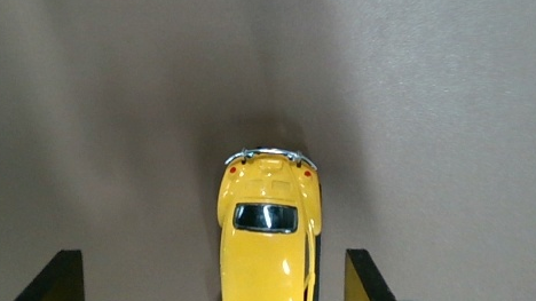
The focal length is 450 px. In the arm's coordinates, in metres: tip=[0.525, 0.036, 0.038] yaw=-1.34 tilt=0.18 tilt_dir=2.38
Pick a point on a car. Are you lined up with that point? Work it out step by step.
Car: pixel (268, 269)
Spot straight below the gripper: (225, 233)
Gap right in the picture ≈ 0.019 m
Gap up in the picture ≈ -0.013 m
Picture right, in the arm's axes = (cos(yaw), sin(yaw)) = (cos(-1.34), sin(-1.34)) = (0.229, -0.973)
Picture up, in the arm's axes = (-sin(yaw), cos(yaw)) = (0.973, 0.229)
Move = gap right · picture right + gap up · picture up = 0.019 · (0.229, -0.973) + (-0.013) · (0.973, 0.229) = (-0.008, -0.021) m
Target = tip + move = (0.525, 0.036) + (-0.008, -0.021) = (0.517, 0.015) m
Distance to move = √((-0.008)² + (-0.021)²) = 0.022 m
Lined up (within 0.02 m)? 0.022 ≥ 0.02, so no
